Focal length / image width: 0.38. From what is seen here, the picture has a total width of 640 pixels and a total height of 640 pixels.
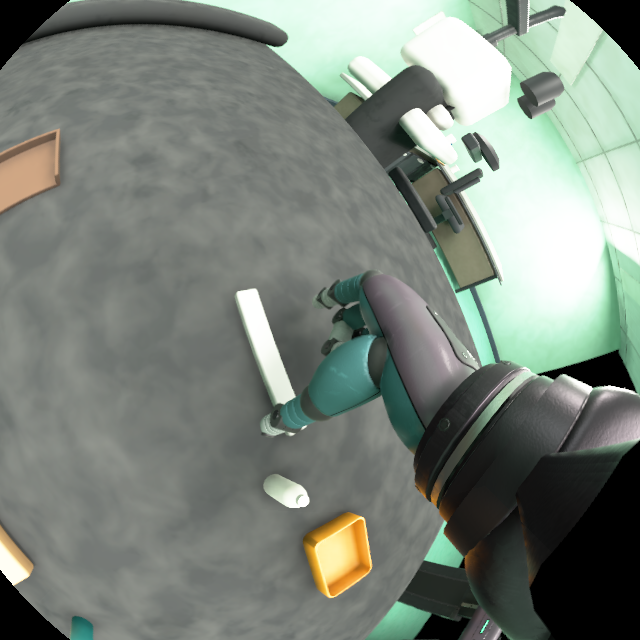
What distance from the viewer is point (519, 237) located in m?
3.00

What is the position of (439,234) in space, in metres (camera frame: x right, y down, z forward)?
(1.693, -1.211, 3.039)

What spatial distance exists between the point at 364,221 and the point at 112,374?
0.42 metres

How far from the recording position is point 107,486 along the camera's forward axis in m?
0.10

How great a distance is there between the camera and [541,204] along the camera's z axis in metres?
2.48

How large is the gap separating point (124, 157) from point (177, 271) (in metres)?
0.16

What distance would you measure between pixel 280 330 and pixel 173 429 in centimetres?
13.6

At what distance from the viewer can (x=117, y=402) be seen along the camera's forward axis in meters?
0.13

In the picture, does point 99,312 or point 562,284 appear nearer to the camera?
point 99,312

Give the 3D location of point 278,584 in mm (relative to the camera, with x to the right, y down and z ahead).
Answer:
(-42, 269, 141)

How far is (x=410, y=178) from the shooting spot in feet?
10.29

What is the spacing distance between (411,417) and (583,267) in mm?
5046

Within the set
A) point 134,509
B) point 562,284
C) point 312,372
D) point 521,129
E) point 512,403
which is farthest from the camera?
point 562,284

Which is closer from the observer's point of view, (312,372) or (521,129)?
(312,372)

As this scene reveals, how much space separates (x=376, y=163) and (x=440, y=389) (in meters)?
0.67

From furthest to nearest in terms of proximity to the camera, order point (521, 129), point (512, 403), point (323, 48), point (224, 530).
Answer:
point (521, 129) > point (323, 48) > point (224, 530) > point (512, 403)

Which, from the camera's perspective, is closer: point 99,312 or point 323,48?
point 99,312

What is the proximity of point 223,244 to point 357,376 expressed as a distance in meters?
0.19

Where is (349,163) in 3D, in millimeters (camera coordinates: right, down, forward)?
(64, -337, 451)

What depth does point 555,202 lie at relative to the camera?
89.90 inches

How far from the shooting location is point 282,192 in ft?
0.97

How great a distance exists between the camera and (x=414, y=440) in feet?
0.23

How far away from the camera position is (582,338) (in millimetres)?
2677
